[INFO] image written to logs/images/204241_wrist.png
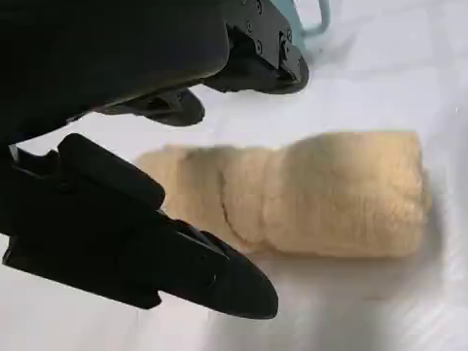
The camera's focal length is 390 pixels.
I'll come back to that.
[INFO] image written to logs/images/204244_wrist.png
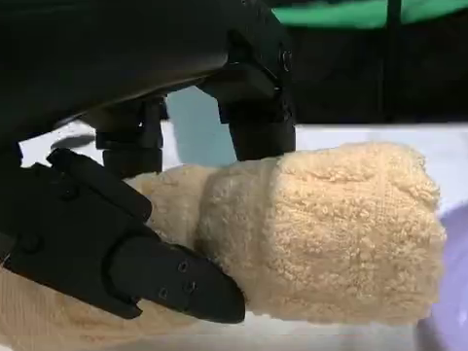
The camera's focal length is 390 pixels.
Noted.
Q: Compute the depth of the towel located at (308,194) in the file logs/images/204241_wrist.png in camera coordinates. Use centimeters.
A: 17.9 centimetres.
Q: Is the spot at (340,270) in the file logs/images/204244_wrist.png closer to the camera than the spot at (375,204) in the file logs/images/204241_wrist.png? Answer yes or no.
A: Yes.
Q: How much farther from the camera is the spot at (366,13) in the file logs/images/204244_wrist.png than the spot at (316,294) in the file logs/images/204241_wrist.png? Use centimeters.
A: 57.7 centimetres.
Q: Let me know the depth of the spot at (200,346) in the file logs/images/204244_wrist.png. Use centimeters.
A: 19.3 centimetres.
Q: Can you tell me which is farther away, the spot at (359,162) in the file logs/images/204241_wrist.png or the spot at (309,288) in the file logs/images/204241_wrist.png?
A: The spot at (309,288) in the file logs/images/204241_wrist.png.
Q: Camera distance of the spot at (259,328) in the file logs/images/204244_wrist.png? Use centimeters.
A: 19.9 centimetres.
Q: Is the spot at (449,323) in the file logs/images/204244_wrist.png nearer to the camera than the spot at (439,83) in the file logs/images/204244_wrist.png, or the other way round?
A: The spot at (449,323) in the file logs/images/204244_wrist.png.
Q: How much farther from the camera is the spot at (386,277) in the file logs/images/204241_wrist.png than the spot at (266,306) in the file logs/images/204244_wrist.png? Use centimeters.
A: 7.3 centimetres.
